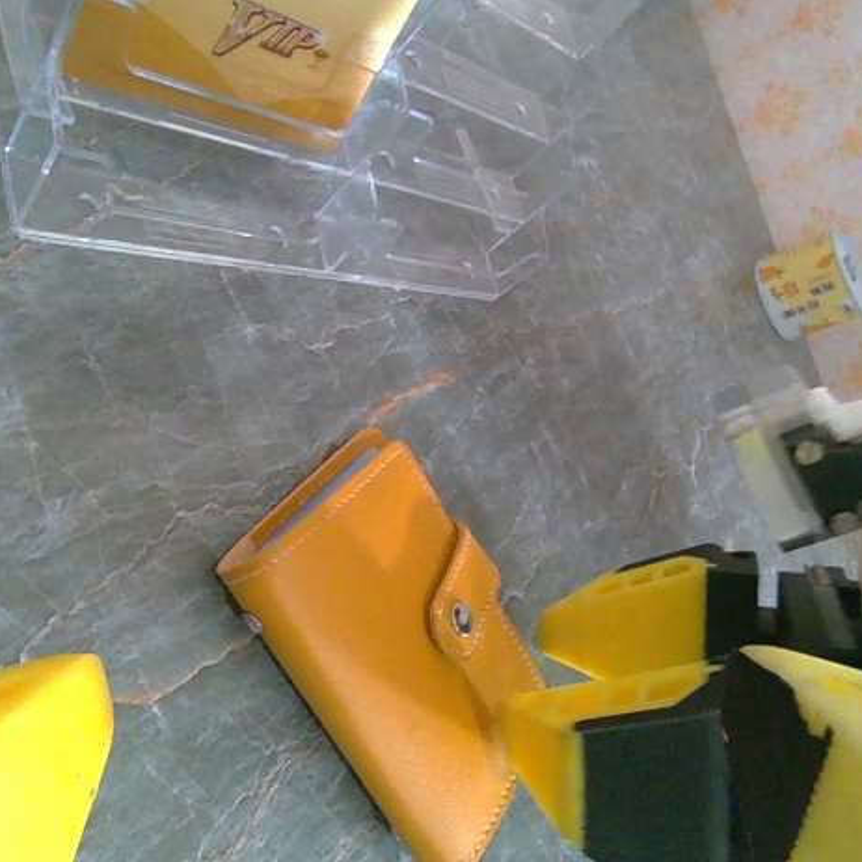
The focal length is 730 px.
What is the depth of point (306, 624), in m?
0.181
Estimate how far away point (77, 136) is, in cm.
19.8
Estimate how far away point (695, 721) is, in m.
0.168
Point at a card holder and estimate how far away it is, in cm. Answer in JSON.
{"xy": [367, 591], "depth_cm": 19.8}
